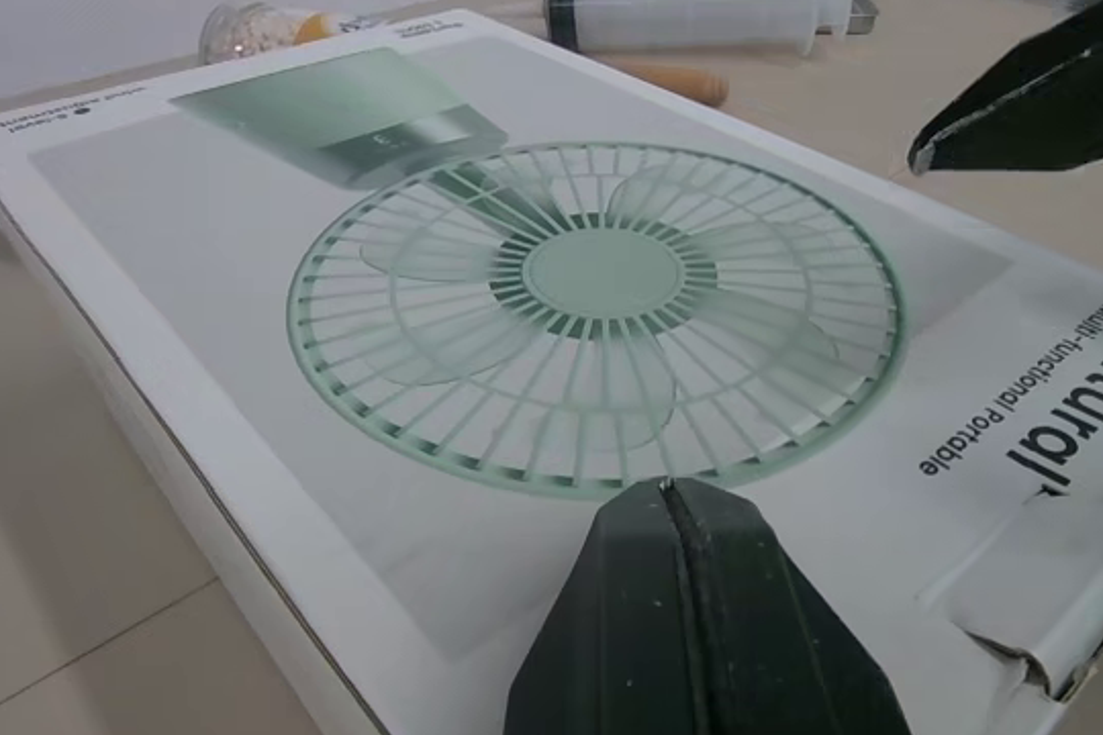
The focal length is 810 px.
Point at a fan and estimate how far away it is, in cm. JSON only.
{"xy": [552, 319], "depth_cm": 13.7}
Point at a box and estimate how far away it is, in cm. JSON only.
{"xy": [407, 288], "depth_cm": 14.4}
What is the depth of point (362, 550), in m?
0.104
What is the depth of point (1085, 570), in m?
0.101
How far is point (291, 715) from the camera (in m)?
0.172
